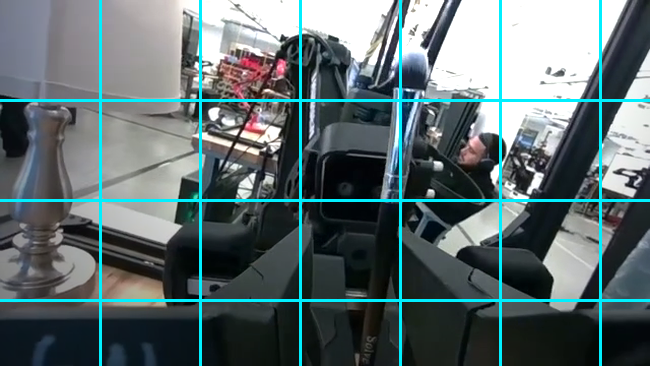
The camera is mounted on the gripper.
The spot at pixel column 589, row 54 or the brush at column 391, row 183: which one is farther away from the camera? the spot at pixel column 589, row 54
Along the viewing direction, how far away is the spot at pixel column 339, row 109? 0.363 m
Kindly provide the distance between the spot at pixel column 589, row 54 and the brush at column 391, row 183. 5.484 m
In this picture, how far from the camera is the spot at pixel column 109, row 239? 0.554 m
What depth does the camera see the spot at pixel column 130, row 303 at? 0.448 m
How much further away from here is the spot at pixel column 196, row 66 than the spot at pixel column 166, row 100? 4.407 m
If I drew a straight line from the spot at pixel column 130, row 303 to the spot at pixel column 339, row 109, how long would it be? 0.385 m
